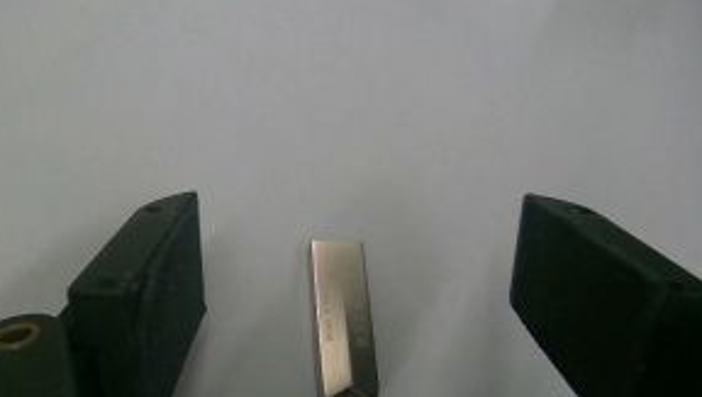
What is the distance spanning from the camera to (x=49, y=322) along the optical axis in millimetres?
63

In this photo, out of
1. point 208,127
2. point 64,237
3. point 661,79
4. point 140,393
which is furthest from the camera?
point 661,79

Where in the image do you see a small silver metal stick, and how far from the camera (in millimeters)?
(344, 327), 116 millimeters

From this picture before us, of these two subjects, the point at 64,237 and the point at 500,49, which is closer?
the point at 64,237

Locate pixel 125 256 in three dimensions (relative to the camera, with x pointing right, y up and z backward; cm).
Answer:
(-3.2, -0.8, -7.1)

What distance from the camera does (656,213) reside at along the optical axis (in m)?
0.157

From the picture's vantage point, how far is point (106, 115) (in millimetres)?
124

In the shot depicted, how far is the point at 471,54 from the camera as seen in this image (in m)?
0.164

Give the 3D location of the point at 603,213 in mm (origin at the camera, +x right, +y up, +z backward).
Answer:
(69, -4, -152)

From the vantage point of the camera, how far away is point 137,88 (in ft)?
0.425

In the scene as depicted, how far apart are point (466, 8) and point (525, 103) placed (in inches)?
1.44

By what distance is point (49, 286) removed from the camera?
0.105 meters

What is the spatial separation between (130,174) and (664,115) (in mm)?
160

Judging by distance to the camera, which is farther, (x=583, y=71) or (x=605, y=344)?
(x=583, y=71)

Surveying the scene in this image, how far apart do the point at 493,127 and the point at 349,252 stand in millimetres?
60

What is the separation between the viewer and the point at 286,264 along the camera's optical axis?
12.1cm

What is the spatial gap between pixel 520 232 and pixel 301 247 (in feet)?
0.159

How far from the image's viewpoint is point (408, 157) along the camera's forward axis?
143 millimetres
